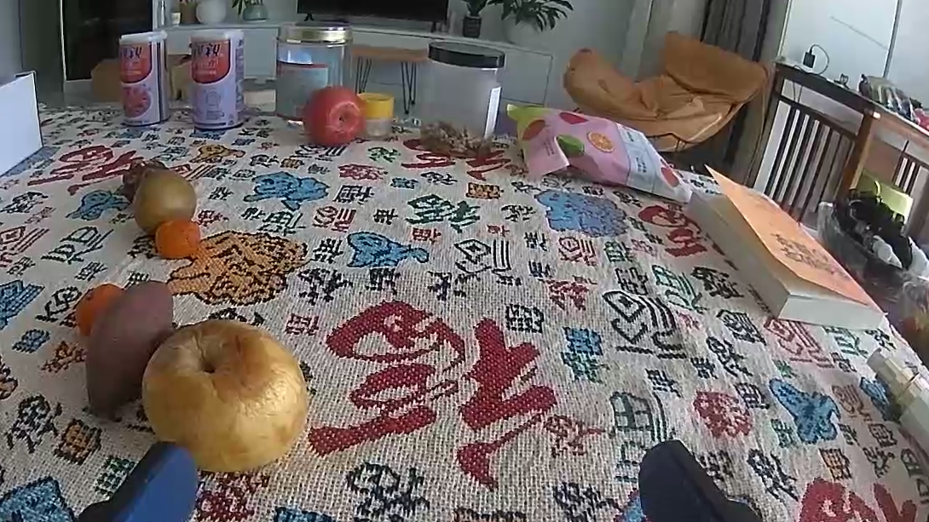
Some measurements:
### How wide should I open the fingers to get around the red apple seen at [332, 117]?
(a) 6 mm
(b) 29 mm
(c) 63 mm
(d) 13 mm
(c)

### Which one's nearer, the yellow apple seen at [224, 393] or the snack bag seen at [608, 152]?
(a) the snack bag
(b) the yellow apple
(b)

### what depth is the book seen at [801, 282] at
(a) 339 mm
(b) 523 mm
(a)

### Camera distance of the red apple seen at [332, 117]?
(a) 794 mm
(b) 515 mm
(b)

